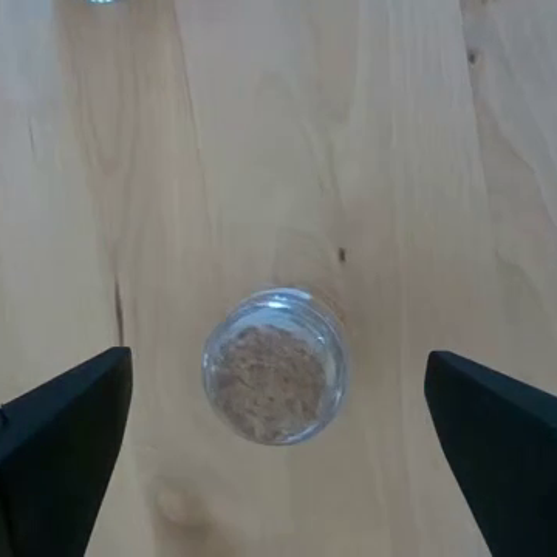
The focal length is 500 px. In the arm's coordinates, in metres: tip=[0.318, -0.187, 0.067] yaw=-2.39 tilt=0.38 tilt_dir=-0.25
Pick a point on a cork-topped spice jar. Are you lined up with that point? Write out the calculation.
Cork-topped spice jar: at (276, 355)
Spot straight below the gripper: (284, 359)
Offset right in the image ≈ -0.001 m
Offset up in the image ≈ 0.001 m
Image right, in the arm's axes = (cos(yaw), sin(yaw)) = (cos(-2.39), sin(-2.39)) = (-0.731, -0.683)
Image up, in the arm's axes = (-sin(yaw), cos(yaw)) = (0.683, -0.731)
Move = offset right × image right + offset up × image up = -0.001 × (-0.731, -0.683) + 0.001 × (0.683, -0.731) = (0.001, 0.000) m
Target = tip + move = (0.318, -0.187) + (0.001, 0.000) = (0.319, -0.187) m
Distance to move = √(0.001² + 0.000²) = 0.001 m
Lined up (within 0.02 m)? 0.001 < 0.02, so yes
